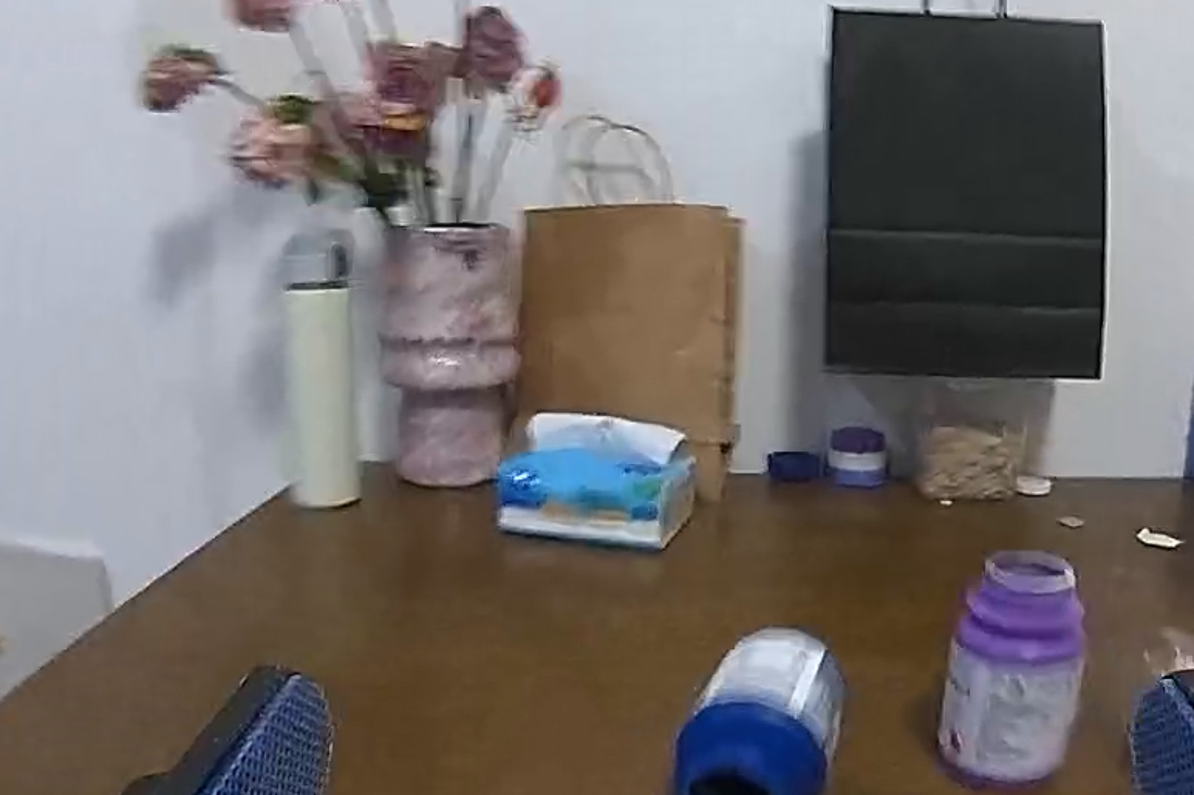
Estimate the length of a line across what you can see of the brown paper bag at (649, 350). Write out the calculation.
Actual size ~ 20.8 cm
Edges: (520, 346), (735, 353)
Apparent size = sqrt((735 - 520)**2 + (353 - 346)**2) = 215 px
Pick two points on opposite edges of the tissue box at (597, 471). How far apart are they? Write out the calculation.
Actual size ~ 10.3 cm
Edges: (588, 542), (604, 416)
Apparent size = sqrt((604 - 588)**2 + (542 - 416)**2) = 127 px
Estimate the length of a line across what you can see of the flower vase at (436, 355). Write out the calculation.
Actual size ~ 12.8 cm
Edges: (381, 355), (518, 355)
Apparent size = 518 - 381 = 137 px
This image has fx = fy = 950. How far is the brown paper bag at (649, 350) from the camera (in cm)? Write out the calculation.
Depth = focal length * actual size / apparent size = 950 * 20.8 / 215 = 91.9 cm
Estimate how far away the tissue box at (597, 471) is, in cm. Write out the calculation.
Depth = focal length * actual size / apparent size = 950 * 10.3 / 127 = 77.0 cm
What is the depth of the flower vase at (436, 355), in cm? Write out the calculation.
Depth = focal length * actual size / apparent size = 950 * 12.8 / 137 = 88.8 cm
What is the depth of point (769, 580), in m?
0.662
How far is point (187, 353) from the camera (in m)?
0.936
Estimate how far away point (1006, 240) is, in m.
0.798
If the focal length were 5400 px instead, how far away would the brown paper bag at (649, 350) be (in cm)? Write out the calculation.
Depth = focal length * actual size / apparent size = 5400 * 20.8 / 215 = 522.4 cm
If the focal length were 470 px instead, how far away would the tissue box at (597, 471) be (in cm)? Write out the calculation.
Depth = focal length * actual size / apparent size = 470 * 10.3 / 127 = 38.1 cm
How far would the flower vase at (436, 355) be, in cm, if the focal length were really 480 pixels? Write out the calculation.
Depth = focal length * actual size / apparent size = 480 * 12.8 / 137 = 44.8 cm
